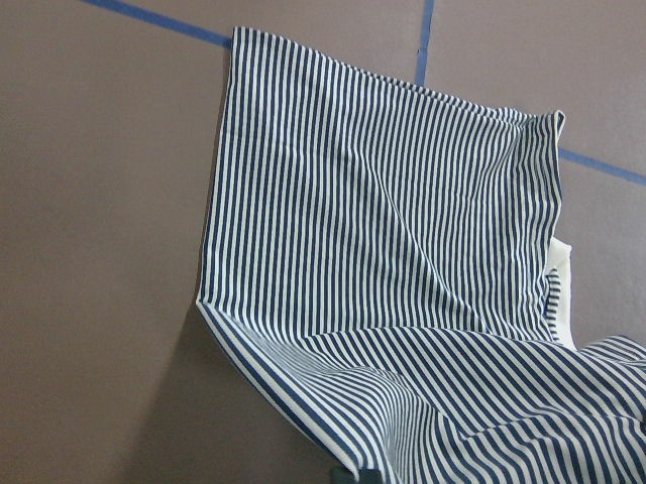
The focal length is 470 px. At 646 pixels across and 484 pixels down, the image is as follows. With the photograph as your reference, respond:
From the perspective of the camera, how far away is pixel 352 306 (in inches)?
15.00

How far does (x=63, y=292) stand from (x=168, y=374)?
0.094 m

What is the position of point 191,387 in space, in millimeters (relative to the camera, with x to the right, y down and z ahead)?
(-98, 106, 347)

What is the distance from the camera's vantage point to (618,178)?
0.490 m

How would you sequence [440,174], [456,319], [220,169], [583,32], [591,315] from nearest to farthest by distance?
[220,169] < [456,319] < [440,174] < [591,315] < [583,32]

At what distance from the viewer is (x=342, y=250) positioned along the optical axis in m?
0.387

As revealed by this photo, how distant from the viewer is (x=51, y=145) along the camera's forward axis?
34.4 centimetres

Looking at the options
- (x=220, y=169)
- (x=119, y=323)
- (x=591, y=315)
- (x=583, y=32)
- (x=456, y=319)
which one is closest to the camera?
(x=119, y=323)

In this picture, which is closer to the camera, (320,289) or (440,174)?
(320,289)

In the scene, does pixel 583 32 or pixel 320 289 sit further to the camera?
pixel 583 32

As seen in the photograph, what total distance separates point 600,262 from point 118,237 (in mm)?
448

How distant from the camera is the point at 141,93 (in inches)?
14.41

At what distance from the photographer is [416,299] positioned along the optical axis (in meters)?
0.397

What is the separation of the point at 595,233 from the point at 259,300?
13.62 inches

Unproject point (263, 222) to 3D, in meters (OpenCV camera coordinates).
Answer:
(-0.048, -0.018, 0.375)

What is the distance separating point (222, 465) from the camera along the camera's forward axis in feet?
1.141

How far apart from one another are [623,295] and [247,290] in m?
0.379

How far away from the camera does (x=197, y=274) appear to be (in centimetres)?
35.9

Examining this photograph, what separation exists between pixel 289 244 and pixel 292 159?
71 mm

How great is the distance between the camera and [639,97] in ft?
1.686

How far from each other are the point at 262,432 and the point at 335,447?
0.591 ft

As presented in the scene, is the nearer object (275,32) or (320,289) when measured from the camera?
(320,289)

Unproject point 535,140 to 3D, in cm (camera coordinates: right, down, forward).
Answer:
(20.4, -10.0, 45.1)
